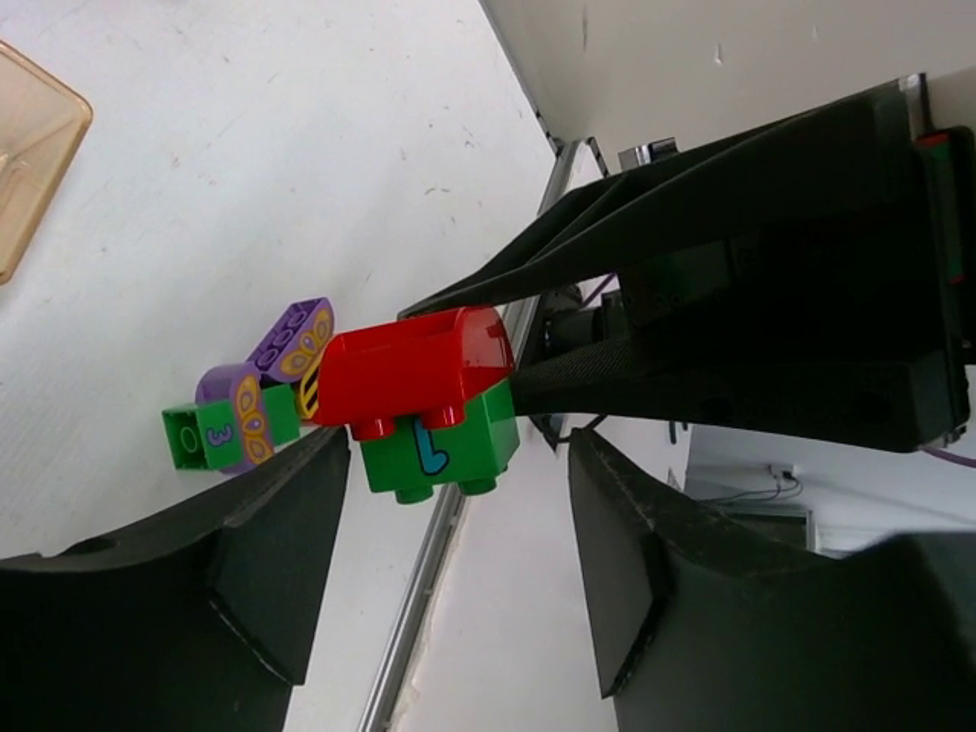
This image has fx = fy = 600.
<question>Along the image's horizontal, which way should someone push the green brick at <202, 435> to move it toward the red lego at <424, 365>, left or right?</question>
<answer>right</answer>
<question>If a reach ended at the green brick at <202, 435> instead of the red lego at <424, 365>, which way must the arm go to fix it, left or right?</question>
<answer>right</answer>
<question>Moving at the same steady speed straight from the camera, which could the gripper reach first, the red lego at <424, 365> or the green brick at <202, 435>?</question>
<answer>the red lego</answer>
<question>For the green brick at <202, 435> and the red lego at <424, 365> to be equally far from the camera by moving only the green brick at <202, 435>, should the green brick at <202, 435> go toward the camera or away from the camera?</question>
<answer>toward the camera</answer>
